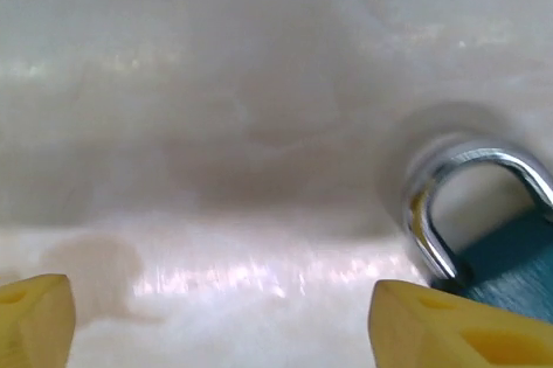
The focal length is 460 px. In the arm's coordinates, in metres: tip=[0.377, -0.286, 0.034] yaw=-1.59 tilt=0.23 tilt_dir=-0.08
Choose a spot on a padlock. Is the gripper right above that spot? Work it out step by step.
Padlock: pixel (518, 252)
Going straight down, the gripper lands at: (220, 257)
Error right in the picture ≈ 0.065 m
Error up in the picture ≈ 0.006 m
Picture right, in the arm's axes = (cos(yaw), sin(yaw)) = (cos(-1.59), sin(-1.59)) = (-0.019, -1.000)
Picture up, in the arm's axes = (-sin(yaw), cos(yaw)) = (1.000, -0.019)
Move = error right × picture right + error up × picture up = 0.065 × (-0.019, -1.000) + 0.006 × (1.000, -0.019) = (0.005, -0.065) m
Goal = tip + move = (0.377, -0.286) + (0.005, -0.065) = (0.382, -0.351) m
Length of the move = √(0.005² + (-0.065)²) = 0.065 m
Lined up (within 0.02 m)? 0.065 ≥ 0.02, so no
